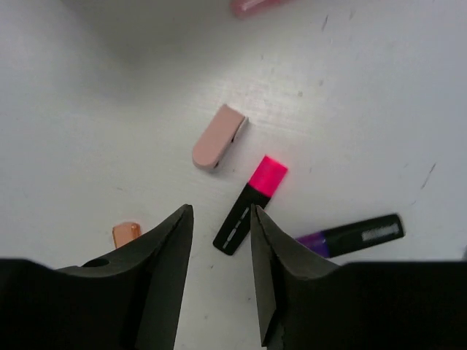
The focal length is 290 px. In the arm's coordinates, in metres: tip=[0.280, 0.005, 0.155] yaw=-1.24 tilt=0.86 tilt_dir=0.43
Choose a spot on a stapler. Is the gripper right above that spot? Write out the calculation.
Stapler: pixel (218, 139)
Spot straight below the gripper: (241, 192)
Offset right in the picture ~ -0.018 m
Offset up in the picture ~ 0.047 m
Picture right, in the arm's axes = (cos(yaw), sin(yaw)) = (cos(-1.24), sin(-1.24)) = (0.325, -0.946)
Picture up, in the arm's axes = (-sin(yaw), cos(yaw)) = (0.946, 0.325)
Move = offset right * picture right + offset up * picture up = -0.018 * (0.325, -0.946) + 0.047 * (0.946, 0.325) = (0.039, 0.032) m
Goal = tip + move = (0.280, 0.005) + (0.039, 0.032) = (0.319, 0.037) m
Distance to move = sqrt(0.039**2 + 0.032**2) = 0.050 m
Lined up (within 0.02 m)? 0.050 >= 0.02, so no
